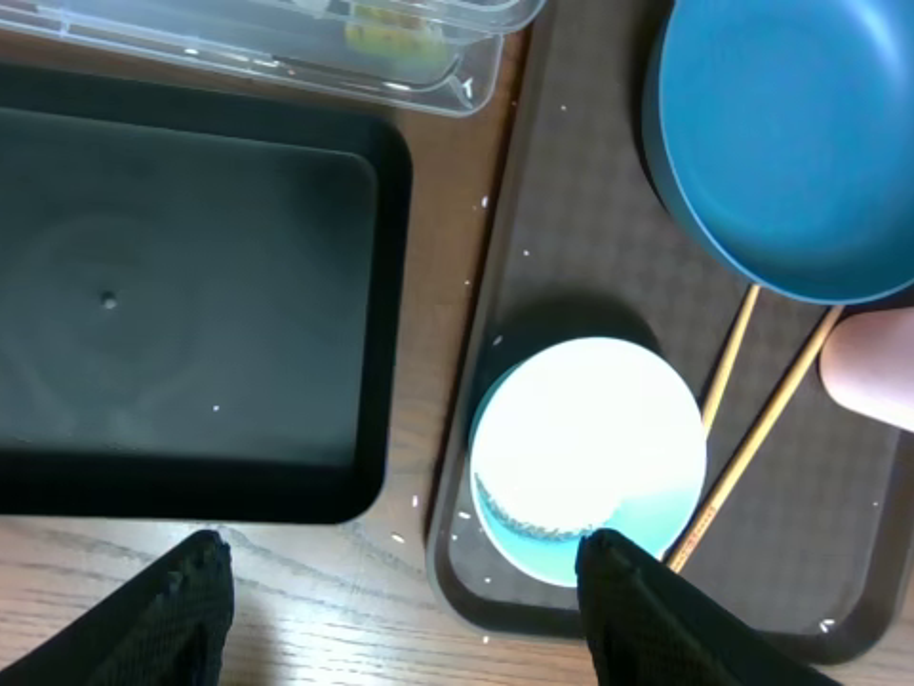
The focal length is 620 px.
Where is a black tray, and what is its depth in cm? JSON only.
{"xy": [92, 284], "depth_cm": 29.2}
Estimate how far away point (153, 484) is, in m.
0.30
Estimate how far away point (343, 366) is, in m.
0.32
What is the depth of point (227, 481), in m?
0.31
